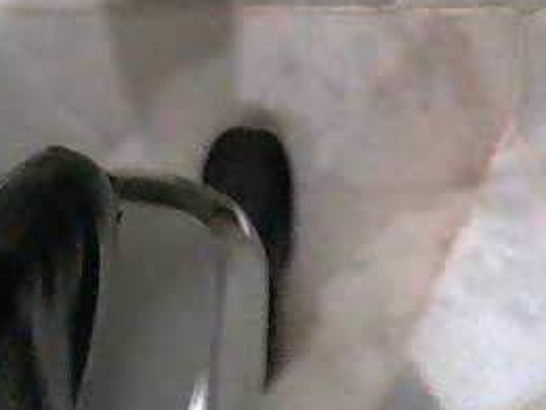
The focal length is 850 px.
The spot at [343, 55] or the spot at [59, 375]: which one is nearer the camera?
Going with the spot at [59, 375].

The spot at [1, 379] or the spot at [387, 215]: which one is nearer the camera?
Going with the spot at [1, 379].

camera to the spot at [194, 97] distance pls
62.6 cm, roughly.

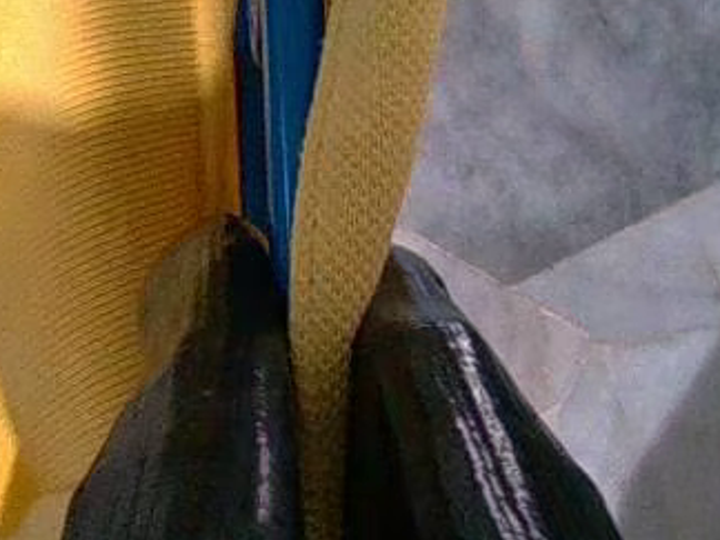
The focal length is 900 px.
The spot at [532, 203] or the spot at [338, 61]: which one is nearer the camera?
Going with the spot at [338, 61].

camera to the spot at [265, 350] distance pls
6.8 cm, roughly.

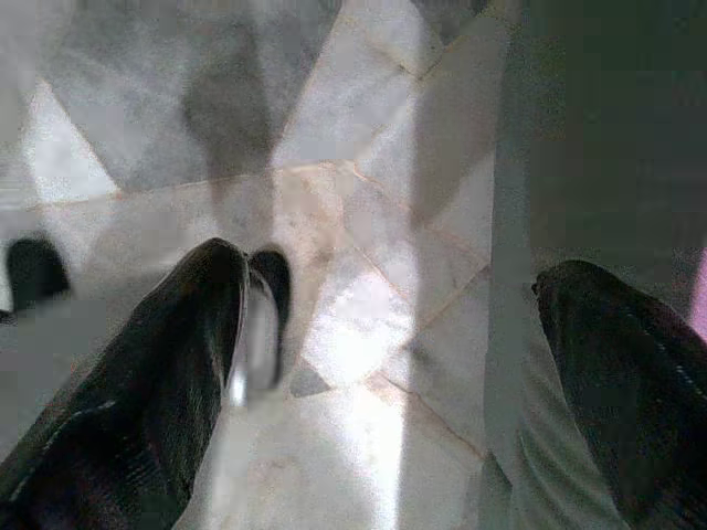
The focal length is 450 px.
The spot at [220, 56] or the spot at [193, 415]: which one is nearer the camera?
Going with the spot at [193, 415].

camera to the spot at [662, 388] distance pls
6.4 cm, roughly.

